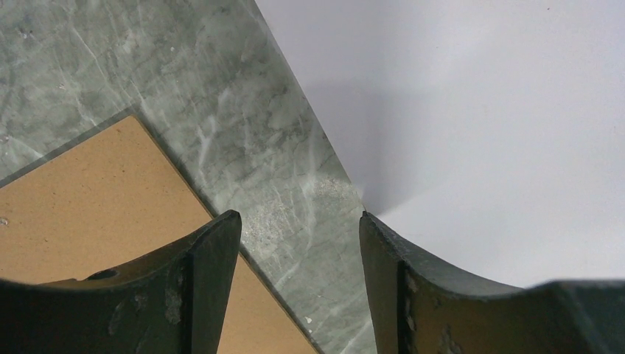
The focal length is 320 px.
In this picture, how far from the camera is the spot at pixel <230, 321>?
0.207 m.
How far back from the lens is the spot at pixel <294, 312>?
0.209 m.
In terms of distance from the camera, does the spot at pixel <350, 326> exceed the spot at pixel <514, 156>? (Y/N)
Y.
